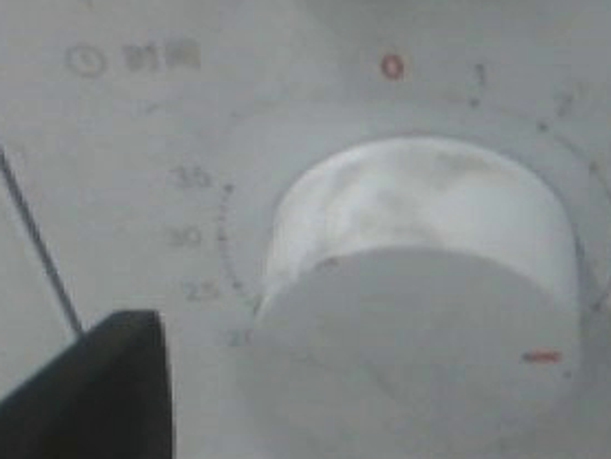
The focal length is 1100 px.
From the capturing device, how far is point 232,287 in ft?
0.460

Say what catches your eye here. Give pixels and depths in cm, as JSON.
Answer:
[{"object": "timer dial", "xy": [424, 301], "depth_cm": 11.6}]

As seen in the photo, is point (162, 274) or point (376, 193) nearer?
point (376, 193)

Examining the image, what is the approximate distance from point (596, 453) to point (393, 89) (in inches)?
2.77

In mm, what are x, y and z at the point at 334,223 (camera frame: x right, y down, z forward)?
(3, -1, 117)

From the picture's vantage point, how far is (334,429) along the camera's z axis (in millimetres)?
134

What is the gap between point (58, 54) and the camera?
0.390ft

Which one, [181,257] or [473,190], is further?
[181,257]

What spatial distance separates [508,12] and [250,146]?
3.3cm

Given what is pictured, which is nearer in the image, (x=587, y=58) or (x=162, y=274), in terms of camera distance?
(x=587, y=58)

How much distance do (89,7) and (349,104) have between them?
0.028 meters

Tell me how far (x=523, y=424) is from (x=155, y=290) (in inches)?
1.88

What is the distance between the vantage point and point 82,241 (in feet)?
0.451

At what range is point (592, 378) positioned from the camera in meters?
0.147

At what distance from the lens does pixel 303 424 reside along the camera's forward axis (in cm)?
13.4

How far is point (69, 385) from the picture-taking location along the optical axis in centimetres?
9.7

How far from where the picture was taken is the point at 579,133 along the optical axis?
0.388 ft

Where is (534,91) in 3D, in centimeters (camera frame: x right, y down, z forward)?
(2.4, -1.4, 11.5)
